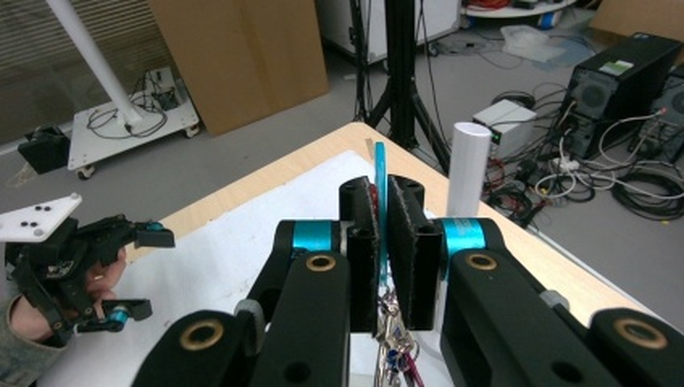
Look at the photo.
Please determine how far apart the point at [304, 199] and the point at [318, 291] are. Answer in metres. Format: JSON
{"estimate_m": 0.491}
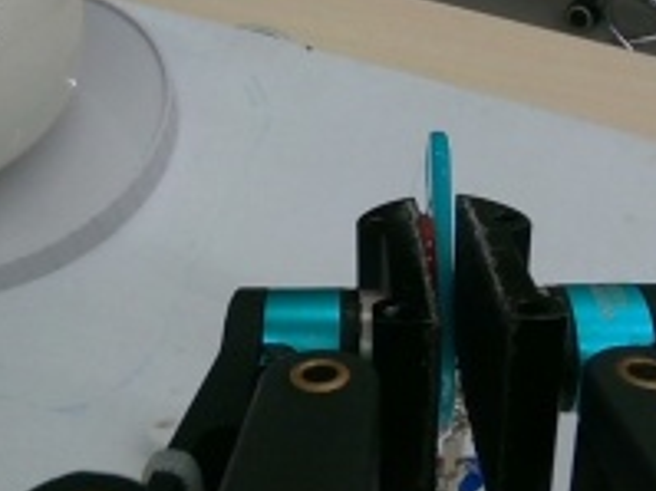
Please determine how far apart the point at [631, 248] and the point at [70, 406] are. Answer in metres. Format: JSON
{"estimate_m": 0.225}
